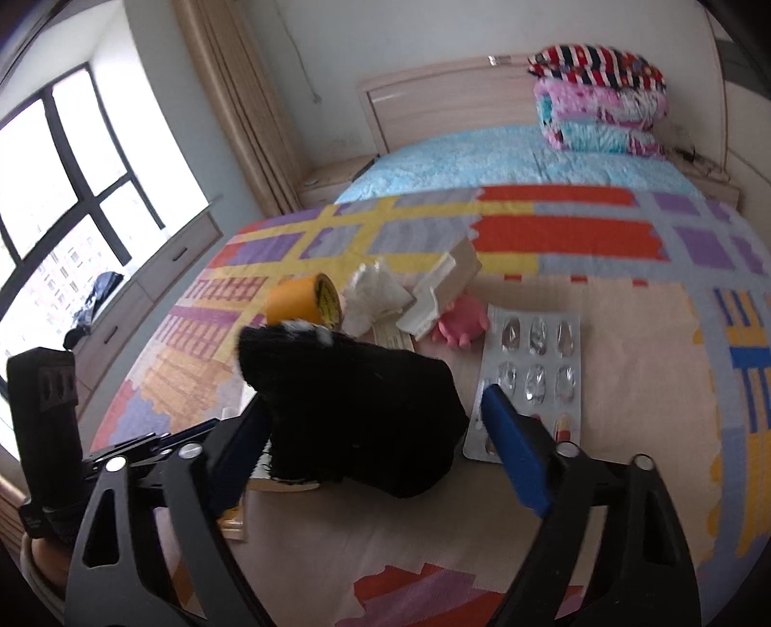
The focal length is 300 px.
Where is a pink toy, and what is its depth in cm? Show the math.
Location: (458, 323)
Edge pixels: (446, 344), (482, 302)
Size in the image = sqrt((482 - 446)**2 + (344 - 302)**2) = 55 px
Physical size ~ 3.3 cm
Distance from the camera = focal length * physical size / size in the image = 300 * 3.3 / 55 = 18.0 cm
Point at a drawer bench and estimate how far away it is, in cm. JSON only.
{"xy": [152, 277], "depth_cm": 111.5}
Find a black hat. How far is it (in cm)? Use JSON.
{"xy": [357, 410], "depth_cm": 10.0}
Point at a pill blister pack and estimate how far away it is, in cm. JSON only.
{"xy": [535, 372], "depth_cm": 14.7}
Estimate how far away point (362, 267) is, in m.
0.20
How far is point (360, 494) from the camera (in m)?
0.13
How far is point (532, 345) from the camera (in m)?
0.16
